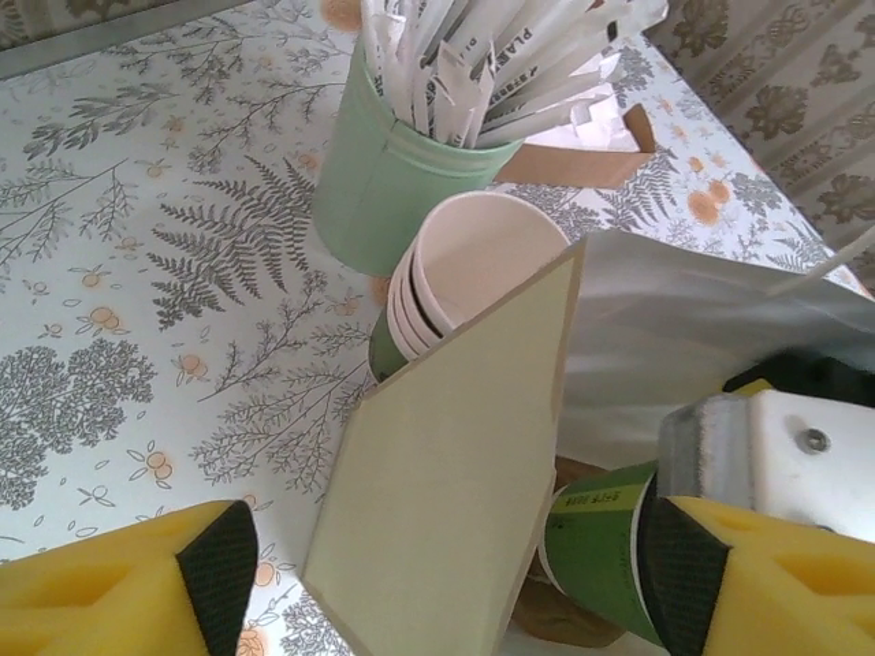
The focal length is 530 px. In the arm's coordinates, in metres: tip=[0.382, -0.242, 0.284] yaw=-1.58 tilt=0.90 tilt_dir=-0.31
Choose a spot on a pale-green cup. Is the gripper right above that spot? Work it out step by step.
Pale-green cup: at (387, 174)
Going straight down, the gripper lands at: (298, 544)
Error right in the picture ≈ 0.017 m
Error up in the picture ≈ 0.187 m
Picture right, in the arm's axes = (cos(yaw), sin(yaw)) = (cos(-1.58), sin(-1.58)) = (-0.009, -1.000)
Picture up, in the arm's axes = (-sin(yaw), cos(yaw)) = (1.000, -0.009)
Move = error right · picture right + error up · picture up = 0.017 · (-0.009, -1.000) + 0.187 · (1.000, -0.009) = (0.187, -0.019) m
New position = tip + move = (0.382, -0.242) + (0.187, -0.019) = (0.569, -0.261) m
Distance to move = √(0.187² + (-0.019)²) = 0.188 m
Lined up (within 0.02 m)? 0.188 ≥ 0.02, so no
